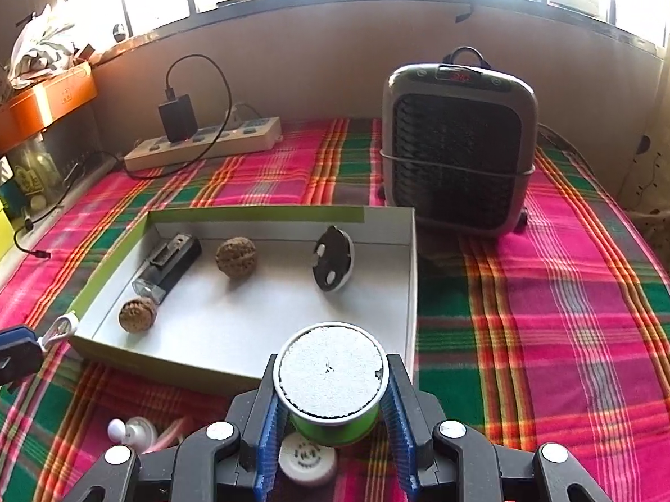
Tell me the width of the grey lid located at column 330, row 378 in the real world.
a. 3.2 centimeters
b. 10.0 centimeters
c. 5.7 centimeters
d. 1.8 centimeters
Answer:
a.
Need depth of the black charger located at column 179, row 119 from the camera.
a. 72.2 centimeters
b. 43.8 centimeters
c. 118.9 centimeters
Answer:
b.
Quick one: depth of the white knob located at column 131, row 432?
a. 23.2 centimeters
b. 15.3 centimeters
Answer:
b.
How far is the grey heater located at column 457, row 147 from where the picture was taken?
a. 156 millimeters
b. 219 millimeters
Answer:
b.
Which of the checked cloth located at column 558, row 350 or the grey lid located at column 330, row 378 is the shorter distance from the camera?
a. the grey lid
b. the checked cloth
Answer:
a.
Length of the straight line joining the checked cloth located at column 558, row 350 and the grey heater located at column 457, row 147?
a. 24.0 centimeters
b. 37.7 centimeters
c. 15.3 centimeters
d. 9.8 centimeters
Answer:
c.
